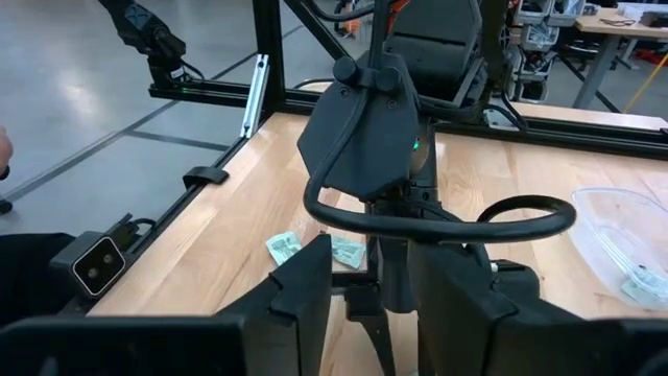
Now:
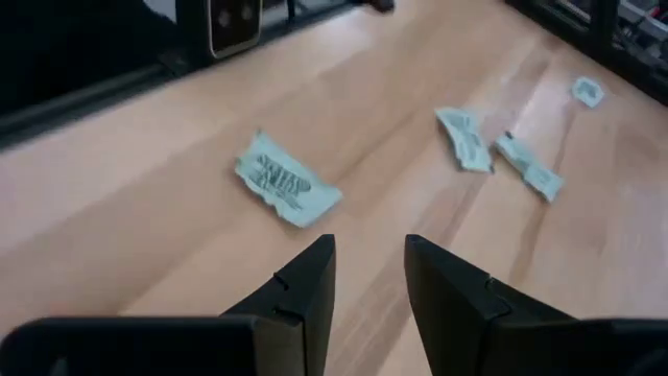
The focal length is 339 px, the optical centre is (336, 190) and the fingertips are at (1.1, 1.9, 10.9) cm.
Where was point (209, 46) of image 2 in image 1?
[87, 290]
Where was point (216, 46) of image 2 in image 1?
[92, 290]
